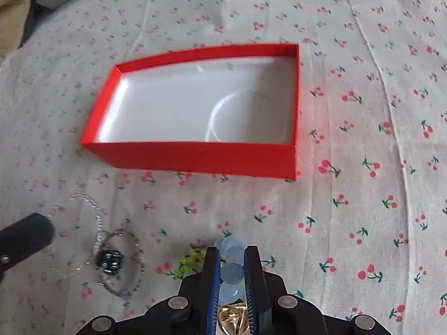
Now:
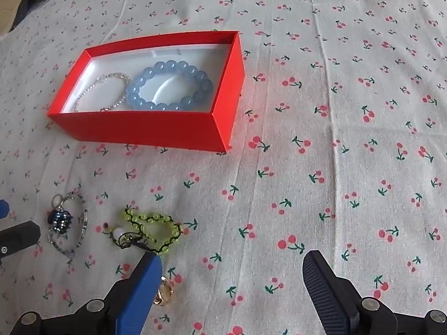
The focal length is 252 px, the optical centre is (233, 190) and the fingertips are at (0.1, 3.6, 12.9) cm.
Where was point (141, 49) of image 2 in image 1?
[182, 64]
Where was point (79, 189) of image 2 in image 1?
[127, 225]
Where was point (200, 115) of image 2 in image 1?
[280, 146]
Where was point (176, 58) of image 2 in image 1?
[228, 73]
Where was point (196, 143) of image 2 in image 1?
[263, 170]
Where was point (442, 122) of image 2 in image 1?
out of view
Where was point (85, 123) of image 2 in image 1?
[130, 151]
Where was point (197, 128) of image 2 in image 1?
[273, 157]
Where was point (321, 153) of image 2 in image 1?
[391, 175]
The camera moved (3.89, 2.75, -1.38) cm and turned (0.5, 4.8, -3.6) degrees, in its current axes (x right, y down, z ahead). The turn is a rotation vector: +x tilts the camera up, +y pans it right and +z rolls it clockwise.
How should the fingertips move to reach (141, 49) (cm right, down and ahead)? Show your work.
Same point in image 1: (182, 64)
Lens distortion: too large to triangulate
Estimated depth ≈ 21.2 cm
Right of the camera ≈ -9.2 cm
Down from the camera ≈ -14.2 cm
Offset = (right, down, depth) − fingertips = (-9.2, -14.2, 21.2) − (0.1, 3.6, 12.9) = (-9.3, -17.8, 8.3) cm
Between the fingers? no
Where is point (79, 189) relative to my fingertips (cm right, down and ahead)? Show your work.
Same point in image 1: (127, 225)
Lens distortion: too large to triangulate
Estimated depth ≈ 21.8 cm
Right of the camera ≈ -15.4 cm
Down from the camera ≈ -0.1 cm
Offset = (right, down, depth) − fingertips = (-15.4, -0.1, 21.8) − (0.1, 3.6, 12.9) = (-15.5, -3.7, 8.9) cm
Between the fingers? no
